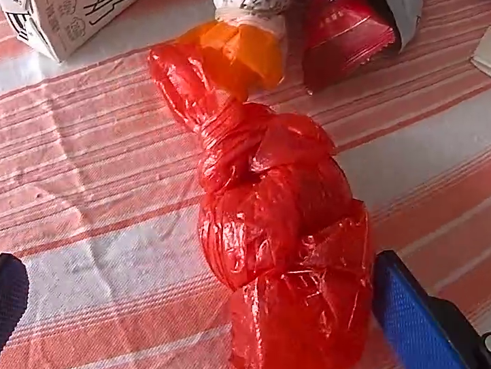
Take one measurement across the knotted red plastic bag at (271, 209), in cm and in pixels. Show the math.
Physical size ~ 4.4 cm
Opposite edges: (198, 229), (350, 189)
Apparent size = sqrt((350 - 198)**2 + (229 - 189)**2) = 157 px
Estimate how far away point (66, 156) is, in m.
0.161
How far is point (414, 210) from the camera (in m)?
0.137
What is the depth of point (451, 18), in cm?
19.5
